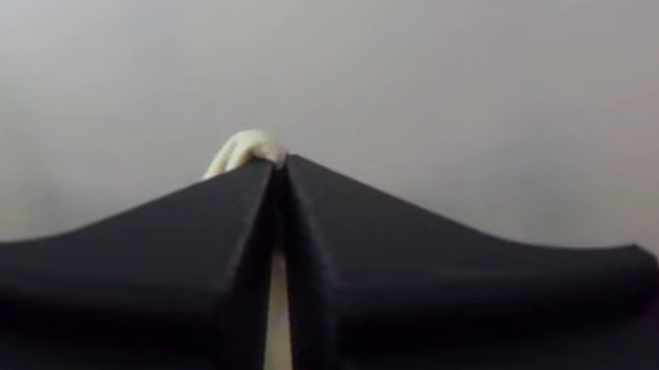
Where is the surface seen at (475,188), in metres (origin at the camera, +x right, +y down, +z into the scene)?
(0.195, 0.011, 0.707)

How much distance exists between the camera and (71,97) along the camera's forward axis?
0.788 meters

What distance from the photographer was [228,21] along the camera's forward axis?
2.160ft

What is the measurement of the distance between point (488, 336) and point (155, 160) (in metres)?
0.817

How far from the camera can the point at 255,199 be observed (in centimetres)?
7.8

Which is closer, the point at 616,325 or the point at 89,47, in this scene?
the point at 616,325

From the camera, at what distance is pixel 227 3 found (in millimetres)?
645

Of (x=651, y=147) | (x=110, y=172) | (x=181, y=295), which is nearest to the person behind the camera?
(x=181, y=295)

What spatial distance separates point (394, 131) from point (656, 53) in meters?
0.354

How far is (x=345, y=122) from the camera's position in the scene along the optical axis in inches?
27.50

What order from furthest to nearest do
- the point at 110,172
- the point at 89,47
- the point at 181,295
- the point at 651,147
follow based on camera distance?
the point at 110,172 → the point at 89,47 → the point at 651,147 → the point at 181,295

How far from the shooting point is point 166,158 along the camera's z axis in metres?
0.802

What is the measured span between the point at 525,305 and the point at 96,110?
84.6cm

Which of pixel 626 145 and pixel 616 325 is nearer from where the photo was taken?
pixel 616 325

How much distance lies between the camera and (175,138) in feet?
2.548

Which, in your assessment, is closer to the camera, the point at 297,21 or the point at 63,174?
the point at 297,21

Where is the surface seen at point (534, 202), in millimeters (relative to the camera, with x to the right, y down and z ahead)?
(278, 36, 699)

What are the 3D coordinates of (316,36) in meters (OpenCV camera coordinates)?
(-0.016, -0.182, 0.644)

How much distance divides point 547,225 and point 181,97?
1.793 ft

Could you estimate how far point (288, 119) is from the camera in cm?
71.5

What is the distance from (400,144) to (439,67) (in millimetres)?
117

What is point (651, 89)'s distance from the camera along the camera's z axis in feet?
1.917

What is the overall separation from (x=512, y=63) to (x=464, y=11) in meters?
0.088
